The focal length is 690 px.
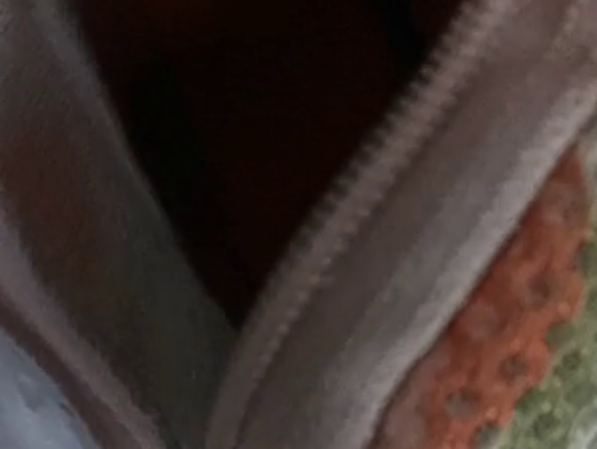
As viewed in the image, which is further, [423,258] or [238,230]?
[238,230]

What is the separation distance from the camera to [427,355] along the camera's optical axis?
60 mm

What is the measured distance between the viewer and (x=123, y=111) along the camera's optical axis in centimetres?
8.7

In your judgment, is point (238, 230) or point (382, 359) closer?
point (382, 359)

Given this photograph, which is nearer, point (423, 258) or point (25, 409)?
point (423, 258)

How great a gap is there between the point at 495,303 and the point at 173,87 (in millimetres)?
51

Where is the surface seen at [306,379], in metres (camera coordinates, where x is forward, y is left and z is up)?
(0.062, -0.001, -0.014)

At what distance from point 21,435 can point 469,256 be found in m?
0.070

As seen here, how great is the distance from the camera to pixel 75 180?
0.280ft

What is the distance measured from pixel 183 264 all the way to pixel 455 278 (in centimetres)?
4.6

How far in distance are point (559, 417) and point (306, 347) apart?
2.8 centimetres

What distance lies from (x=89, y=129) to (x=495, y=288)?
0.177 feet

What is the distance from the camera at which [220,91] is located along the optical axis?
9.0cm

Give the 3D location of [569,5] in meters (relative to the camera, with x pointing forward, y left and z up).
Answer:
(0.059, -0.025, 0.021)

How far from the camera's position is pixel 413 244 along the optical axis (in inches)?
2.38

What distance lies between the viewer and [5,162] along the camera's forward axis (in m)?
0.080

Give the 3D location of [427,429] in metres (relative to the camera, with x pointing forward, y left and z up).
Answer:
(0.060, -0.012, -0.019)

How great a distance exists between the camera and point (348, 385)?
2.40 inches

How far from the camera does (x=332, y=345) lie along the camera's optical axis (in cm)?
6.2

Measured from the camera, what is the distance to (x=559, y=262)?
0.062 meters

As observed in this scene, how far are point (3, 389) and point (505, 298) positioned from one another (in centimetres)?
6.9
